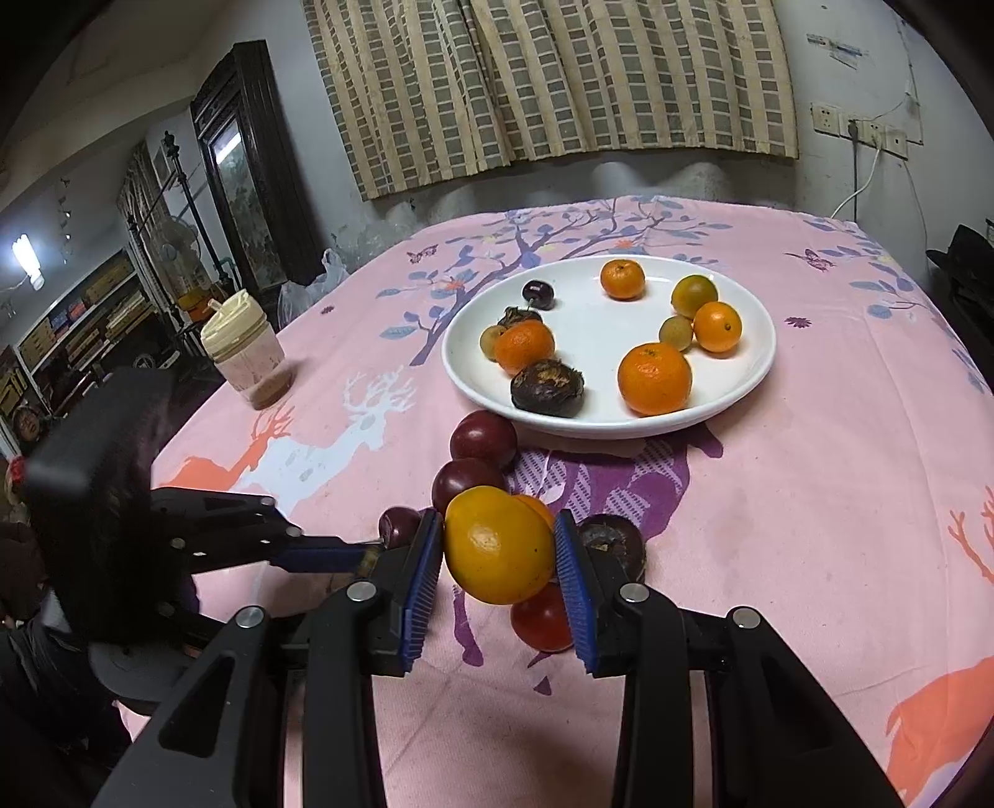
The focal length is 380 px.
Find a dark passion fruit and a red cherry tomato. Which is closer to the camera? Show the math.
Dark passion fruit: at (547, 388), depth ≈ 22.1 cm
Red cherry tomato: at (540, 624), depth ≈ 13.4 cm
Depths: 13.4 < 22.1
Closer: red cherry tomato
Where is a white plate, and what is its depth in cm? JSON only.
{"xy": [595, 329], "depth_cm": 31.0}
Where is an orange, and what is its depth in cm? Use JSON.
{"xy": [653, 371], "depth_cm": 19.9}
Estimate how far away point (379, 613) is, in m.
0.073
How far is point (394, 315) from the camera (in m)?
0.448
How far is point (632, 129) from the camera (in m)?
0.711
